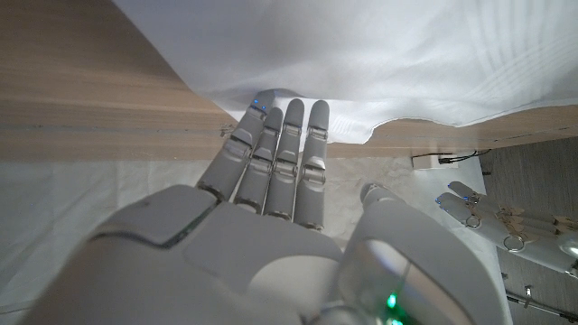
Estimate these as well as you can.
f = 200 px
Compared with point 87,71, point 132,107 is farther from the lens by 5.4 cm.
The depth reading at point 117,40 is 10.1 cm.
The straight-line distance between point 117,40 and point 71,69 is 5.0 cm.
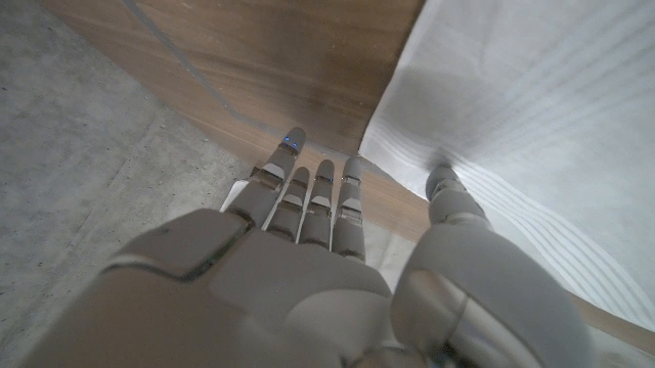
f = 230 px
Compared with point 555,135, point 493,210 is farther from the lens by 6.9 cm.
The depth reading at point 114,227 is 38.3 cm.
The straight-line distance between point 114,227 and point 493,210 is 53.0 cm.
